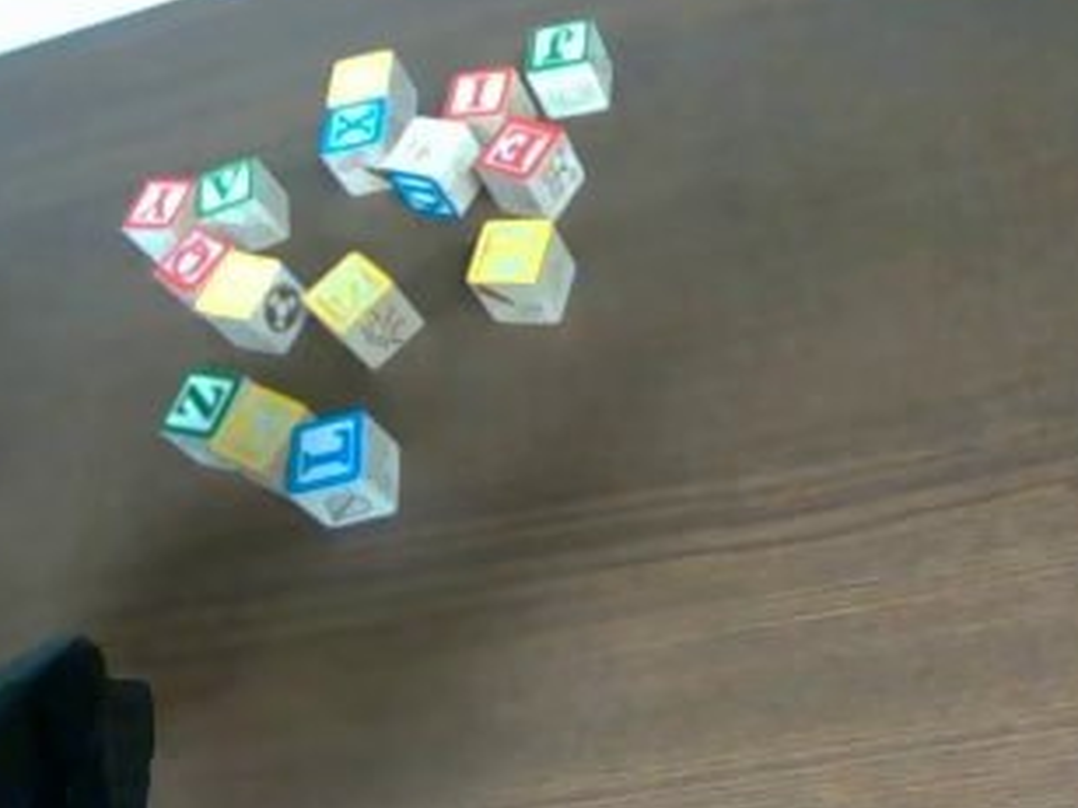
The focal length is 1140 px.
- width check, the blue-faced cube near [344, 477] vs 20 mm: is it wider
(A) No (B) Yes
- (B) Yes
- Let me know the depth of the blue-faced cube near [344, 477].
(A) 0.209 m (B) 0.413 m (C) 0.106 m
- (B) 0.413 m
